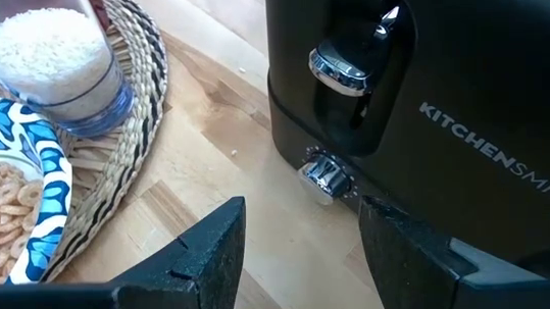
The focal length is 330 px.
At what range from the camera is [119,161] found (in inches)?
9.33

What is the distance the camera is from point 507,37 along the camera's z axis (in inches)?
2.99

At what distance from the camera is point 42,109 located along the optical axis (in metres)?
0.21

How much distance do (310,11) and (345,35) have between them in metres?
0.02

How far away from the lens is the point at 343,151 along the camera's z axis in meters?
0.16

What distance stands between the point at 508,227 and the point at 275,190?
14.0cm

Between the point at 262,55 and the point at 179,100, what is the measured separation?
80 millimetres

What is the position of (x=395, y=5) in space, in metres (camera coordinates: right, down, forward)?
(0.035, -0.043, 0.096)

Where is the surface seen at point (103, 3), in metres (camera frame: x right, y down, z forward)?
(-0.165, -0.146, 0.319)

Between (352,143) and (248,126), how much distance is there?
0.11 metres

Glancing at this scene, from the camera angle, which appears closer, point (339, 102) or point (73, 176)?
point (339, 102)

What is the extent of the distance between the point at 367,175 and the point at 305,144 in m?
0.04

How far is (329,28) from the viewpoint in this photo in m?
0.12

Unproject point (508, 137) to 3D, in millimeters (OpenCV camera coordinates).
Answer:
(64, -5, 89)

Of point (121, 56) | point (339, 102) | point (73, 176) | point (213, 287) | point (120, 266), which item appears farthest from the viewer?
point (121, 56)

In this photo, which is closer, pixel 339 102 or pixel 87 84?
pixel 339 102

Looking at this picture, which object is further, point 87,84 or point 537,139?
point 87,84

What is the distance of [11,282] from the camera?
0.531ft

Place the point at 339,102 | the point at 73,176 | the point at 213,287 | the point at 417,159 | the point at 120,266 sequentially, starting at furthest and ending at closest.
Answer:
the point at 73,176 → the point at 120,266 → the point at 339,102 → the point at 417,159 → the point at 213,287

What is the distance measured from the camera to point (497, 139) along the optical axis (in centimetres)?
9.2

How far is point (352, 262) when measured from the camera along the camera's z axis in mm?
201

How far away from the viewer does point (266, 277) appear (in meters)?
0.20
